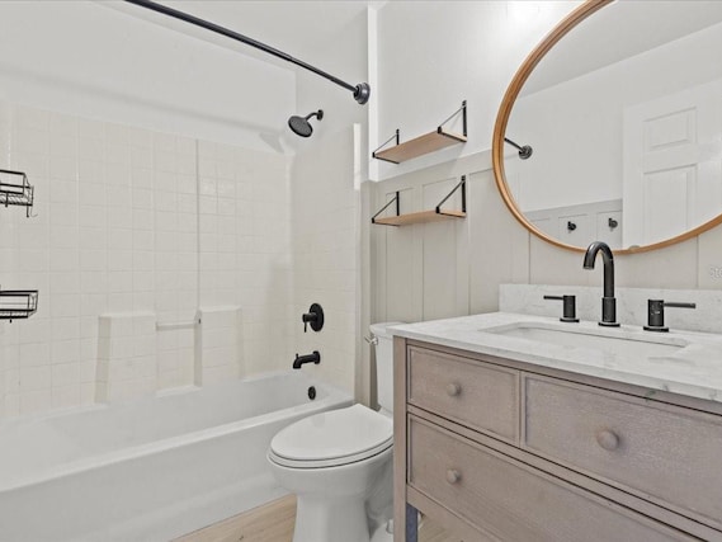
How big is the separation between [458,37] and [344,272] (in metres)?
1.23

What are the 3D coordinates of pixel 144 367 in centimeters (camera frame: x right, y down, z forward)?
(-116, 52, 210)

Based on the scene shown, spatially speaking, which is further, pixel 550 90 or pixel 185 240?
pixel 185 240

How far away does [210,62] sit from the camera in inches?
96.3

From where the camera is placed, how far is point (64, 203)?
1963 mm

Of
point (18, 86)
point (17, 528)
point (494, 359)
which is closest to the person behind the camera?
point (494, 359)

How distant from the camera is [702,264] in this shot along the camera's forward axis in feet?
3.34

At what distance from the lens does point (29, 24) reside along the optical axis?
1.93 meters

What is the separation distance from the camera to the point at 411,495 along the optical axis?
104cm

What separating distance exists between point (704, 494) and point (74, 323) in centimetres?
241

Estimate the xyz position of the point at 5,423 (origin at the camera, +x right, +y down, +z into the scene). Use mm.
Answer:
(-1585, 680, 1756)

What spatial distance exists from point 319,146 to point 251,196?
1.79ft

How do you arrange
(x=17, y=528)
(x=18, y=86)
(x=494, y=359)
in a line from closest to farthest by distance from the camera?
1. (x=494, y=359)
2. (x=17, y=528)
3. (x=18, y=86)

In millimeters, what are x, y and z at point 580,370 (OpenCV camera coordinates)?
(391, 176, 687)

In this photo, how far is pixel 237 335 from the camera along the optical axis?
241 cm

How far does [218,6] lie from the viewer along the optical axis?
211cm

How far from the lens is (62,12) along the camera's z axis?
78.9 inches

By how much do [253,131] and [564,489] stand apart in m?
2.55

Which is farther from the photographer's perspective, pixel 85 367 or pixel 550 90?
pixel 85 367

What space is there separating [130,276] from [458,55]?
6.52ft

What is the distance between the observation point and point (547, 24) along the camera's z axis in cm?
134

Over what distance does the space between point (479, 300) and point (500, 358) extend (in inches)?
29.9
